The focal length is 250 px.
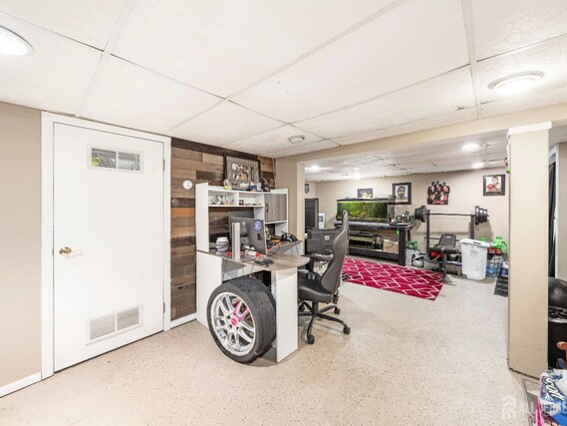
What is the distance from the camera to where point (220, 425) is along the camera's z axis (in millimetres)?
1646

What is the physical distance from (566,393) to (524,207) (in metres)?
1.39

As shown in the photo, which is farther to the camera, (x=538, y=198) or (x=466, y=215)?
(x=466, y=215)

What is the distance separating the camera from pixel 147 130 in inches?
106

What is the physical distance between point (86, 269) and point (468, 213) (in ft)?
23.4

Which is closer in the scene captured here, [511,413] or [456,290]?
[511,413]

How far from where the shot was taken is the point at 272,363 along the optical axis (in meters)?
2.29

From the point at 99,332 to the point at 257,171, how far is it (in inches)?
108

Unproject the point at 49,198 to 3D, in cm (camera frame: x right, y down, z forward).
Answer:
(-202, -13, 217)

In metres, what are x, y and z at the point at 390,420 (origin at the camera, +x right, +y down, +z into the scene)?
(0.72, 1.40, 1.65)

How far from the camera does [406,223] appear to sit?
20.1 feet

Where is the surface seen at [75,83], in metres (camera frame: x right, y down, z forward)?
(-1.37, -0.86, 1.66)

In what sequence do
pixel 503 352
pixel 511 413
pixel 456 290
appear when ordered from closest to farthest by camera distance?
pixel 511 413 → pixel 503 352 → pixel 456 290

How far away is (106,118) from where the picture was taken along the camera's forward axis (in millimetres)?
2311

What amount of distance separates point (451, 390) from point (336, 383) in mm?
893

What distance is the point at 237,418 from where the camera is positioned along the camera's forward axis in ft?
5.57

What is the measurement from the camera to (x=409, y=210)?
21.8ft

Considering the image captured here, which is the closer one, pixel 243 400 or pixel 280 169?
pixel 243 400

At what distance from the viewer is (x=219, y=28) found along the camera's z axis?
1119mm

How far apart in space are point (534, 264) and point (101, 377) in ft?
12.5

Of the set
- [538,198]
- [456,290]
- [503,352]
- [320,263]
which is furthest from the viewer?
[320,263]

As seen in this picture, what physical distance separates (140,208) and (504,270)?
6428 millimetres

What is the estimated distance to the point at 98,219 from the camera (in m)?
2.45
